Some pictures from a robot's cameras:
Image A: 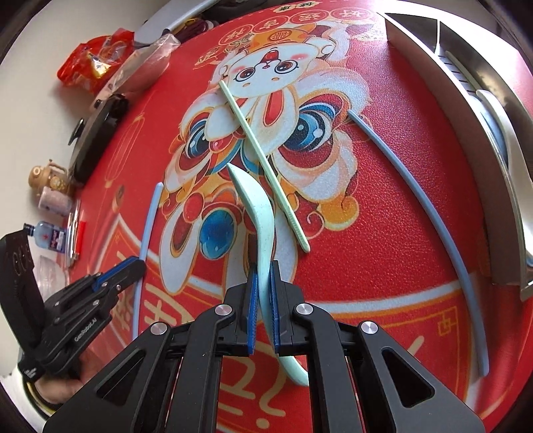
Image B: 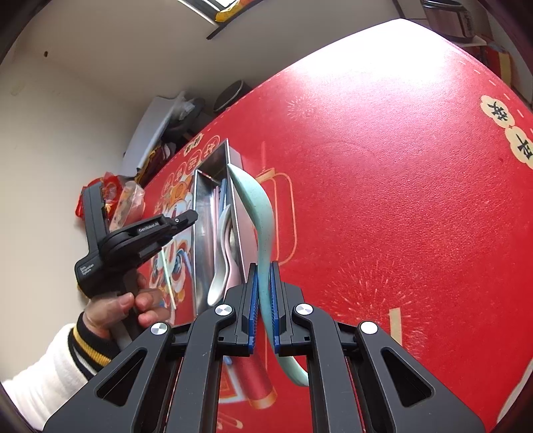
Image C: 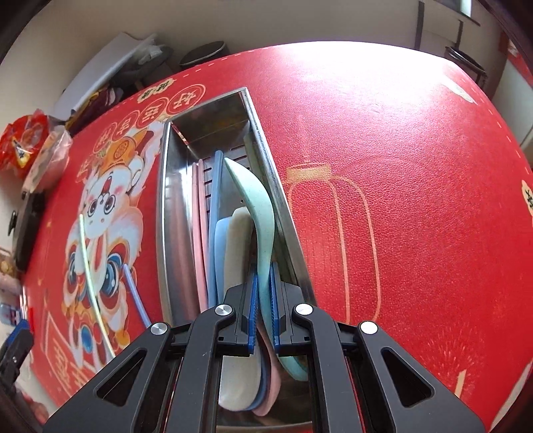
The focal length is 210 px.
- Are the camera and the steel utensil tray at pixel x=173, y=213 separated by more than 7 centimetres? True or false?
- true
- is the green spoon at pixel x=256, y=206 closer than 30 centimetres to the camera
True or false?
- true
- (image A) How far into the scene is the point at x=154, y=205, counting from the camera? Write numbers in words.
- nineteen centimetres
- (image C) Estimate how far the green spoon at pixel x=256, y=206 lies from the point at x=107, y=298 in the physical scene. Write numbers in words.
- twenty-one centimetres
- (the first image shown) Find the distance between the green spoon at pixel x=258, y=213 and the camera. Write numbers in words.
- eleven centimetres
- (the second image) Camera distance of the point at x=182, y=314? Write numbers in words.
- thirty-one centimetres
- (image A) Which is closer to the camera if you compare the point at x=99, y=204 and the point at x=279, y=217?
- the point at x=279, y=217
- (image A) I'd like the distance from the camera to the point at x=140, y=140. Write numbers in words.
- twenty-seven centimetres
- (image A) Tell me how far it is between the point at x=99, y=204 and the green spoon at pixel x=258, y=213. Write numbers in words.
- thirty-four centimetres
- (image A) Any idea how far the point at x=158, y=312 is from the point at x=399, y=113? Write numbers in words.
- twenty-six centimetres
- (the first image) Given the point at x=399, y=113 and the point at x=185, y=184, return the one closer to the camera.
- the point at x=399, y=113
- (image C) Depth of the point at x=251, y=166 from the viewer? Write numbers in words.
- eighteen centimetres
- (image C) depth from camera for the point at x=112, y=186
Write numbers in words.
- twenty-four centimetres
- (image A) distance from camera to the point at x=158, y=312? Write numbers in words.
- sixteen centimetres
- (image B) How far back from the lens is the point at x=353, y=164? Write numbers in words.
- twenty-one centimetres
